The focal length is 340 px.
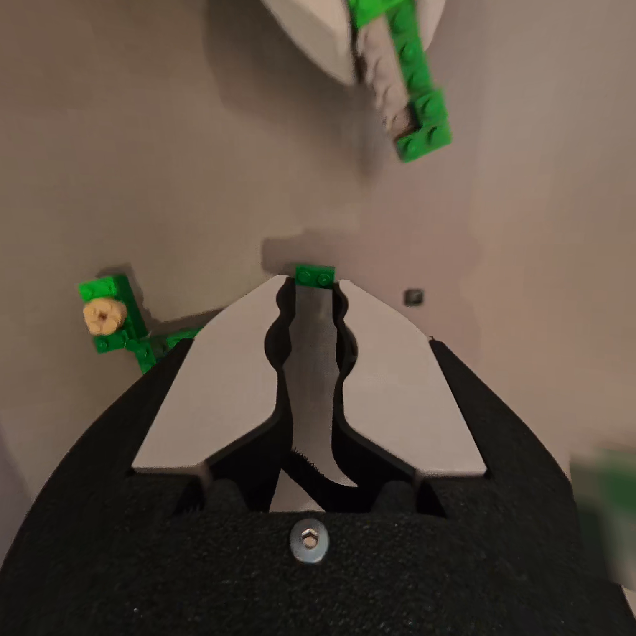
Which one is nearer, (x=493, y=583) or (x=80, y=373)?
(x=493, y=583)

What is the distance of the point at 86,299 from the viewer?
15.0cm

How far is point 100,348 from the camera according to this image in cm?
15.1

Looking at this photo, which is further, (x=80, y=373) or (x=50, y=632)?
(x=80, y=373)

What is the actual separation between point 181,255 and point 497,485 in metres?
0.15

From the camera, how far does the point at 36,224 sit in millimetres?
154

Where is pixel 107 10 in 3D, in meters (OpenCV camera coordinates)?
(-0.087, -0.126, 0.132)

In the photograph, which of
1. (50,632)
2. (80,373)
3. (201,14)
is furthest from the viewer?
(80,373)

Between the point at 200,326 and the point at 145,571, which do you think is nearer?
the point at 145,571

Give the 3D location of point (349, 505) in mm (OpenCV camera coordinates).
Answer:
(17, 105, 195)

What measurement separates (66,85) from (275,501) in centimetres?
22.7

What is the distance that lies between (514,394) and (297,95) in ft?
0.59

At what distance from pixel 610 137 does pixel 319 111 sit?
128 millimetres

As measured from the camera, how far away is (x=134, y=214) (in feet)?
0.50

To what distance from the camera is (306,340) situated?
0.17 metres

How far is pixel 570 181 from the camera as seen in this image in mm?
152

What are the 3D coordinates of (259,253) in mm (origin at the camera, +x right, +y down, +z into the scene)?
(-29, -31, 159)

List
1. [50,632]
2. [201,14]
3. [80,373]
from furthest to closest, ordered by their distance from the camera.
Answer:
[80,373], [201,14], [50,632]

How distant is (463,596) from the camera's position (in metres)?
0.05

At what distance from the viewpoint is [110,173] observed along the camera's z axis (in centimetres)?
14.9

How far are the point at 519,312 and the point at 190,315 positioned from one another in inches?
6.43

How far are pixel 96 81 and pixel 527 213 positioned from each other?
0.653ft

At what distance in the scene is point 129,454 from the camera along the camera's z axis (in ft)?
0.21
